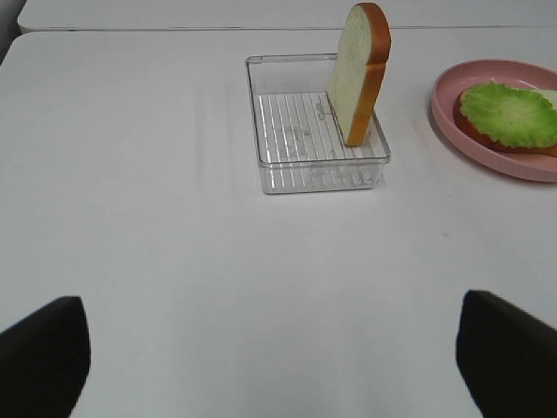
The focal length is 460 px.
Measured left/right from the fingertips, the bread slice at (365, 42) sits ten centimetres to the right.
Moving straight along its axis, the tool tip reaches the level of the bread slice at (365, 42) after thirty-eight centimetres.
